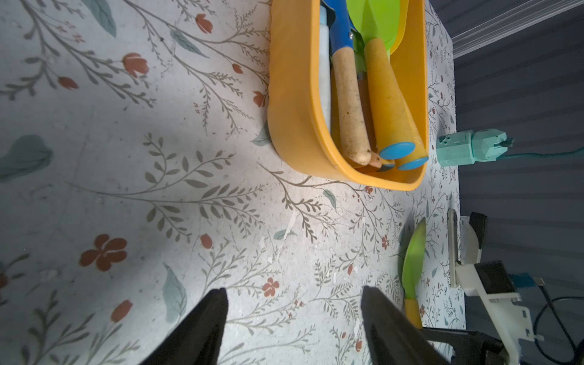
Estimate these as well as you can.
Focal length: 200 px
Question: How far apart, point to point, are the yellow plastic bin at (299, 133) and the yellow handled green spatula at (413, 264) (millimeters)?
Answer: 273 millimeters.

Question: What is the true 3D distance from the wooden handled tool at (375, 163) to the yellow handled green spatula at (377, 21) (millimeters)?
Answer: 132 millimeters.

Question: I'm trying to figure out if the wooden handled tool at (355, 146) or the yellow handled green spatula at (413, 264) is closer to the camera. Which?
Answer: The wooden handled tool.

